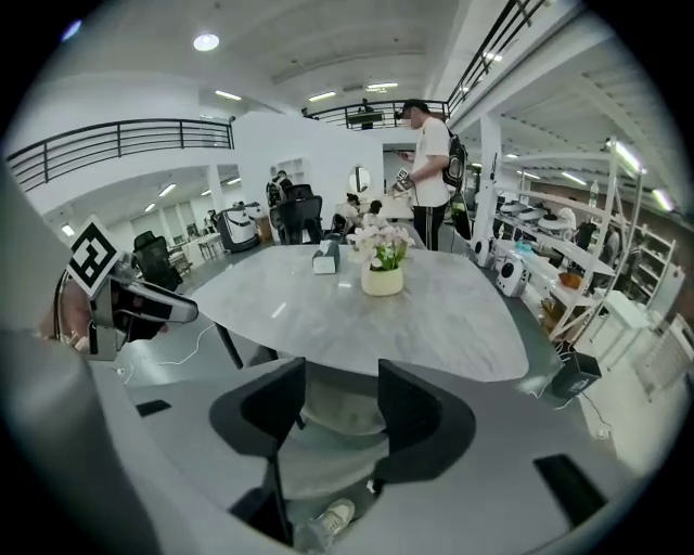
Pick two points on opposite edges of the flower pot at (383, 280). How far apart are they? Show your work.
Physical span ≈ 11.7 cm
Edge pixels: (361, 279), (402, 279)
Span in the image = 402 - 361 = 41 px
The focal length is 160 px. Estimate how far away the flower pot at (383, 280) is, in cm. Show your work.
Distance from the camera = focal length * physical span / span in the image = 160 * 11.7 / 41 = 45.7 cm
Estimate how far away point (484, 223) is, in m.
2.130
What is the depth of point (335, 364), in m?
0.292
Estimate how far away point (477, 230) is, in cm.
233.3
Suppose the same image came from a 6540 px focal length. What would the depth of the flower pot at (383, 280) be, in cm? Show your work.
Distance from the camera = focal length * physical span / span in the image = 6540 * 11.7 / 41 = 1866.3 cm
